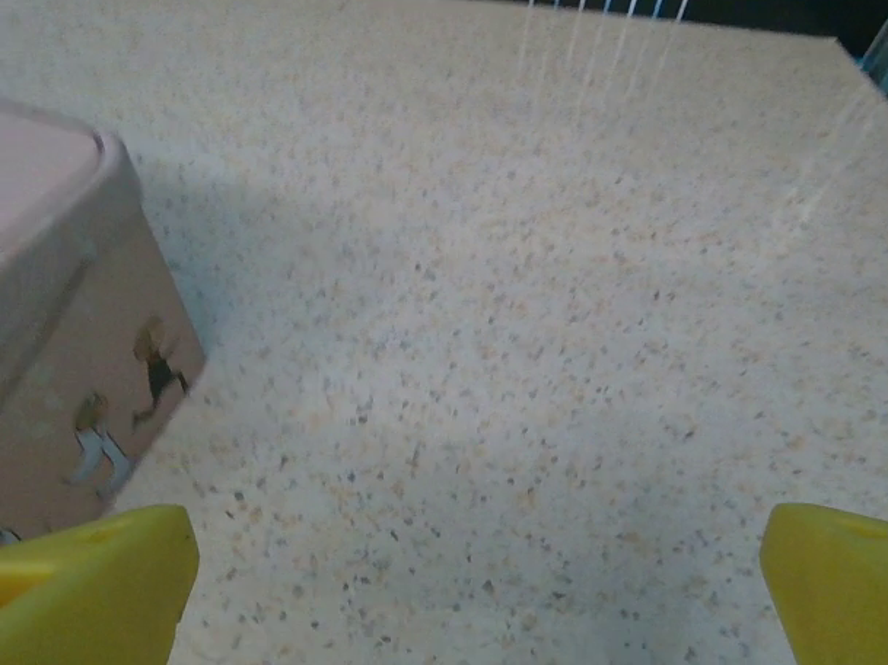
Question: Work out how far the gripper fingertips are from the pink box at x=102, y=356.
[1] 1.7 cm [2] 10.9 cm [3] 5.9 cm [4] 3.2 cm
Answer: 2

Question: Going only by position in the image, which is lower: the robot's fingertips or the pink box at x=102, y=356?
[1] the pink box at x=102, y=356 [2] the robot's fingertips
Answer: 2

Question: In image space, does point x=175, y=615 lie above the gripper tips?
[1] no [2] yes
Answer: 1

